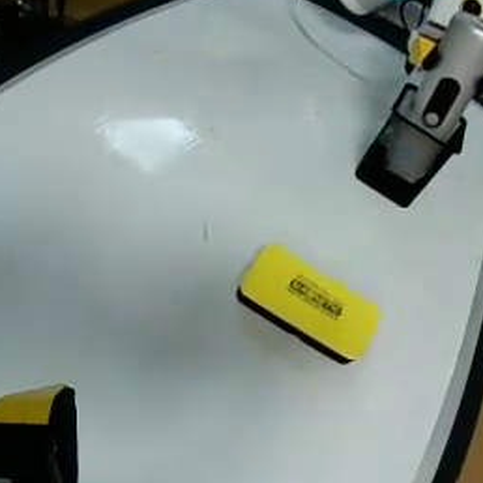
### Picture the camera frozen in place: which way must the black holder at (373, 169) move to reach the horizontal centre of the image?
Left

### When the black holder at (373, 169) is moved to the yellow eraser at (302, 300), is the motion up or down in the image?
Down

